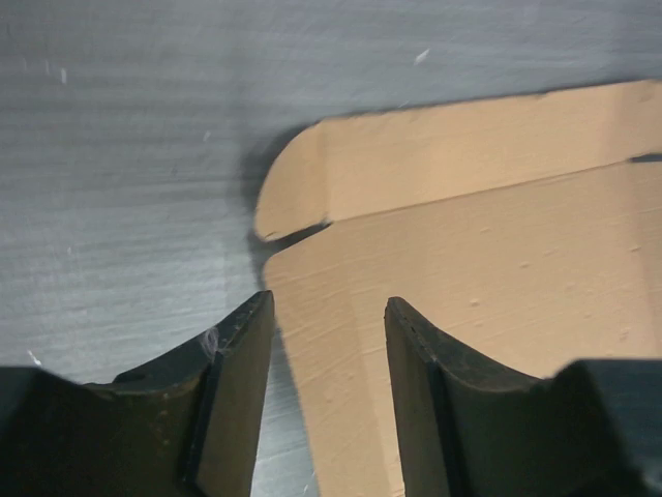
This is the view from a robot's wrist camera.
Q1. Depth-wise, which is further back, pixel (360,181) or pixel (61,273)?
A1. pixel (360,181)

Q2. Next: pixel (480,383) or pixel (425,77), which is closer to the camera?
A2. pixel (480,383)

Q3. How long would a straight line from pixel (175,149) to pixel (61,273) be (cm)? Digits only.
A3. 8.7

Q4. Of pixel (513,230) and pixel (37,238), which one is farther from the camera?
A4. pixel (513,230)

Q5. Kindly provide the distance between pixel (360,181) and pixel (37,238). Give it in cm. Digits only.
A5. 17.4

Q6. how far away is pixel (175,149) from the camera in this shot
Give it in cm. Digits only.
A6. 20.7

